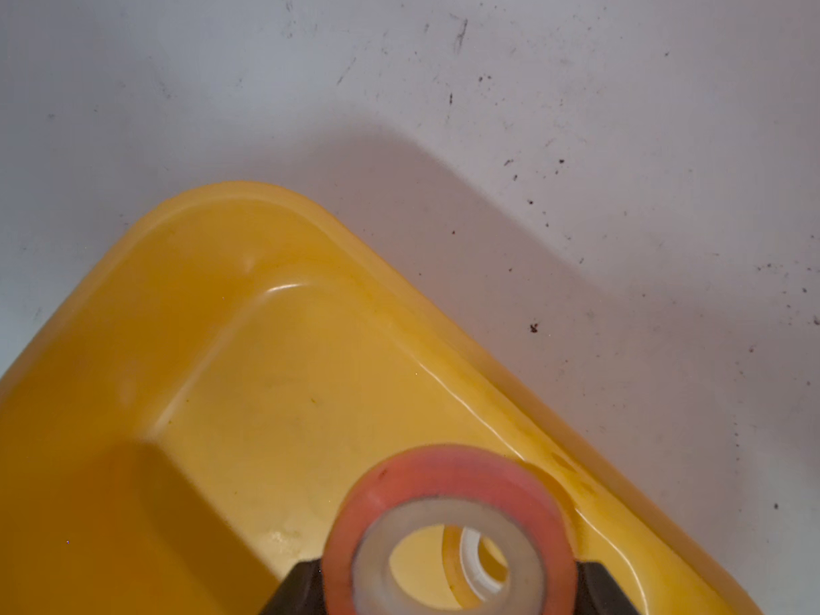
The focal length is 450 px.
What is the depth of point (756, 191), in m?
0.196
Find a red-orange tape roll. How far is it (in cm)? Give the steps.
Pixel: (447, 482)
Endpoints: (321, 566), (575, 566)
Size in pixels = 575 - 321 = 254 px
Actual size ≈ 5.2 cm
Depth = focal length * actual size / size in pixels = 450 * 5.2 / 254 = 9.2 cm
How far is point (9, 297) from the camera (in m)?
0.209
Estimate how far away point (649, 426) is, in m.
0.189
